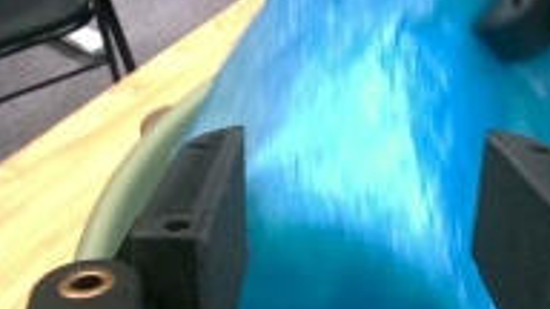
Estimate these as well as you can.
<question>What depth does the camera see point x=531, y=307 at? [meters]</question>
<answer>It's about 0.083 meters away.</answer>
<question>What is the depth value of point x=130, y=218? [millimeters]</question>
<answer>Estimated at 175 millimeters.</answer>
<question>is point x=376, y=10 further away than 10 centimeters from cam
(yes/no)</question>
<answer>yes</answer>
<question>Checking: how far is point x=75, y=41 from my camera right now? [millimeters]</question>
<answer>About 1737 millimeters.</answer>
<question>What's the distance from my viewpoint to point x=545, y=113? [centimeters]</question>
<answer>It's 16.1 centimeters away.</answer>
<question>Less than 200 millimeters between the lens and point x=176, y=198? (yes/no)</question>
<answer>yes</answer>
